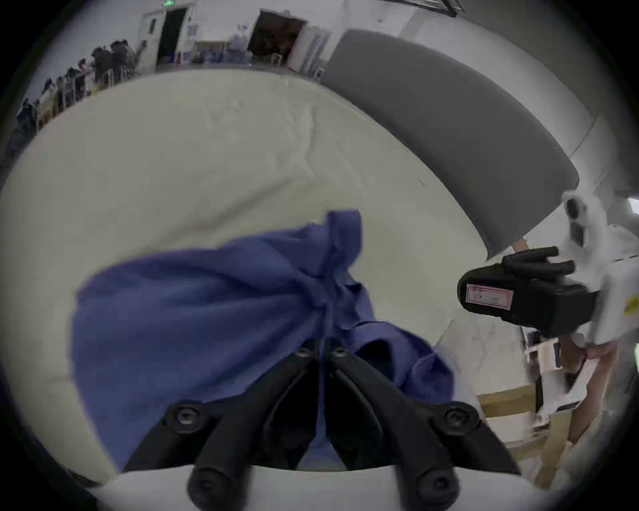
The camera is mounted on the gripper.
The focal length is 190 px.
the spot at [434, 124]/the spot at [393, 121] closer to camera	The spot at [434, 124]
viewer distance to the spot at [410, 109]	60 cm
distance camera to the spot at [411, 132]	64 cm
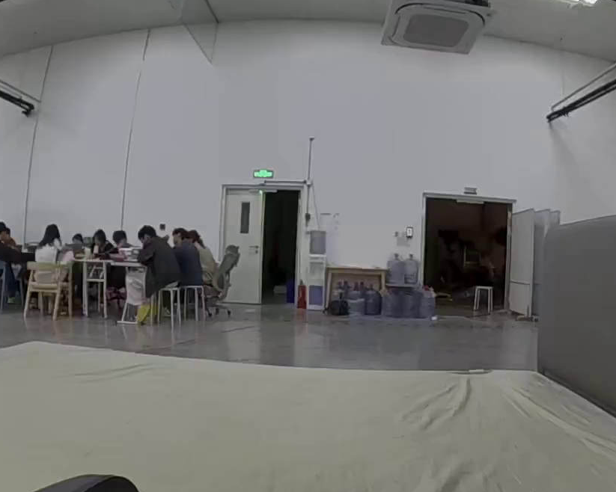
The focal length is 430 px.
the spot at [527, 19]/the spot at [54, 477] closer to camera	The spot at [54, 477]
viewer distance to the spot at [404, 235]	718 cm
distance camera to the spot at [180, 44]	756 cm
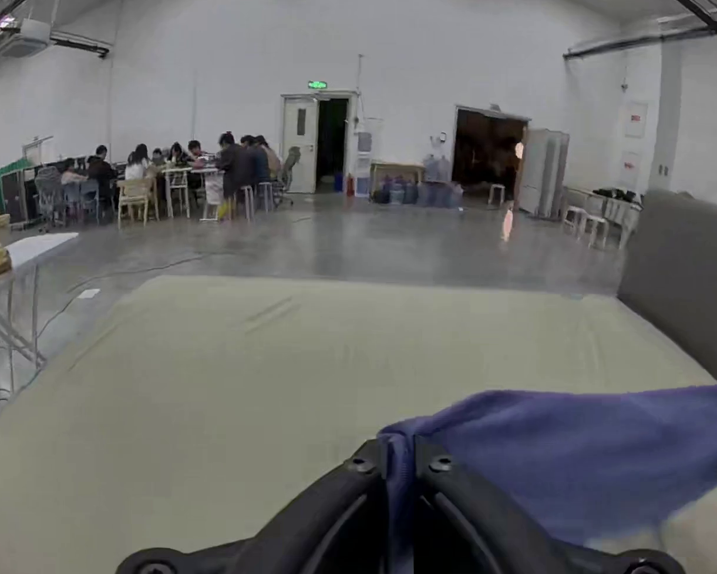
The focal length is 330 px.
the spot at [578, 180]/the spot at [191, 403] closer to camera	The spot at [191, 403]
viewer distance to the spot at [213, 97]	590 cm
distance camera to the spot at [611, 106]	558 cm
